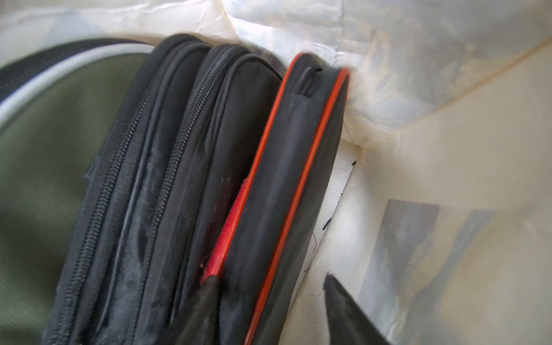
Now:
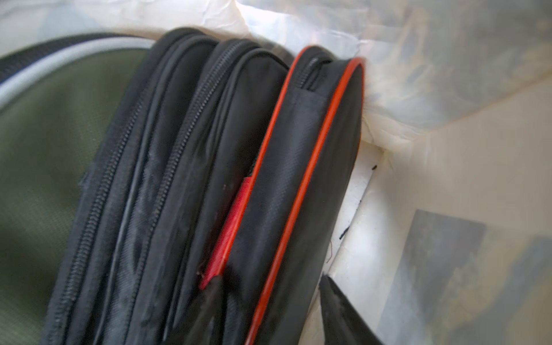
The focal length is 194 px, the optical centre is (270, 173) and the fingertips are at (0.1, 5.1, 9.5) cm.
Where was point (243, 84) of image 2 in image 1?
[236, 86]
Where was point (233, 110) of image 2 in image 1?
[228, 110]
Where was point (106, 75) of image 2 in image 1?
[112, 77]
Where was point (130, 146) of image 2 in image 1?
[135, 142]
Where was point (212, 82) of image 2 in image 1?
[208, 84]
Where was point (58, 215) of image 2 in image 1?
[66, 204]
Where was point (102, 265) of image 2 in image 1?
[109, 249]
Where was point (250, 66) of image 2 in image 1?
[242, 70]
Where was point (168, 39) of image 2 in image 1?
[166, 45]
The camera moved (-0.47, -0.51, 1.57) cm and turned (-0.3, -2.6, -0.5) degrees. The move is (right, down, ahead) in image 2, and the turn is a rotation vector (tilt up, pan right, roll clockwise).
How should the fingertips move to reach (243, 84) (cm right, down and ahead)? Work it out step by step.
In image 1: (236, 86)
Lens distortion: small
Corrected for the turn = (236, 86) rotated by (0.3, 2.6, 0.5) degrees = (246, 85)
Shift in x = 246 - 243 = 3 px, too small to triangulate
Estimated depth ≈ 9.0 cm
Right of the camera ≈ -1.2 cm
Down from the camera ≈ -3.8 cm
Offset = (right, down, depth) - fingertips = (-1.2, -3.8, 9.0) - (0.1, 5.1, 9.5) = (-1.3, -8.9, -0.5) cm
Is that point where the fingertips would close? no
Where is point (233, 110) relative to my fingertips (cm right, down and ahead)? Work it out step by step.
In image 1: (228, 110)
Lens distortion: small
Corrected for the turn = (228, 110) rotated by (0.3, 2.6, 0.5) degrees = (238, 109)
Shift in x = 238 - 233 = 5 px, too small to triangulate
Estimated depth ≈ 8.7 cm
Right of the camera ≈ -1.7 cm
Down from the camera ≈ -2.6 cm
Offset = (right, down, depth) - fingertips = (-1.7, -2.6, 8.7) - (0.1, 5.1, 9.5) = (-1.8, -7.7, -0.8) cm
Is that point where the fingertips would close? no
